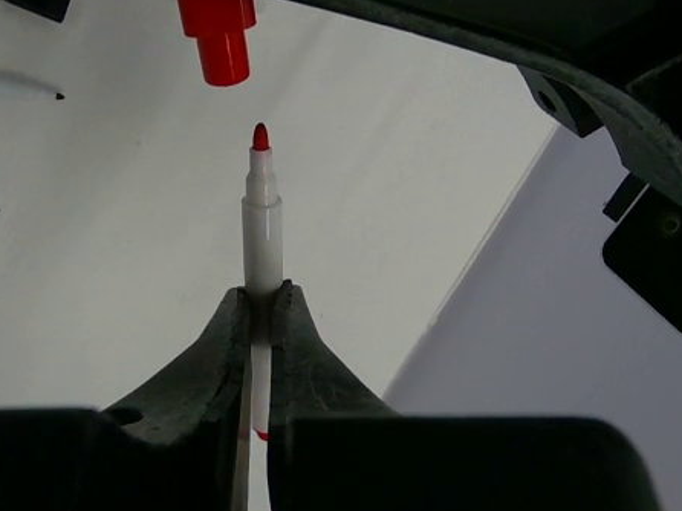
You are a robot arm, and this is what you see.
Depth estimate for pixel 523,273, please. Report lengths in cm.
approx. 67.0 cm
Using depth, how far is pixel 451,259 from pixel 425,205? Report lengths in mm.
approx. 111 mm
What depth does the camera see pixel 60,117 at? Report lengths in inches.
approx. 10.5 in
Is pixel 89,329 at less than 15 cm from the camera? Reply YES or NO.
NO
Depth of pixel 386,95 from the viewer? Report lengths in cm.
approx. 43.7 cm
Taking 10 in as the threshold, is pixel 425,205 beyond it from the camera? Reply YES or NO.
YES
